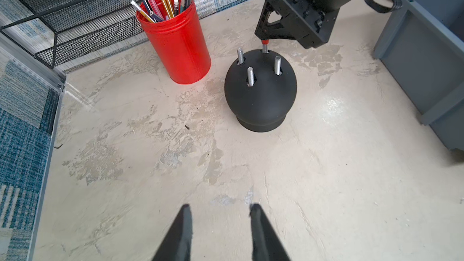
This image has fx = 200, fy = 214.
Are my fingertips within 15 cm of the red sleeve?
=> no
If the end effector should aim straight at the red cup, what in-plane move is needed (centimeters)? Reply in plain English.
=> Needs 8.2 cm left and 0.8 cm up to point at the red cup.
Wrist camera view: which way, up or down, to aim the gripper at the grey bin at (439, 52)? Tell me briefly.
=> Go up to aim at the grey bin.
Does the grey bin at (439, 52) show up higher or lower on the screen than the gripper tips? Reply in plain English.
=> The grey bin at (439, 52) is higher in the 2D image.
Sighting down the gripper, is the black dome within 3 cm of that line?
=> no
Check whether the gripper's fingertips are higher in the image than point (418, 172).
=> No.
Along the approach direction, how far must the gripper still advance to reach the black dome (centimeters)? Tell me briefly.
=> Looks like 18.9 cm.
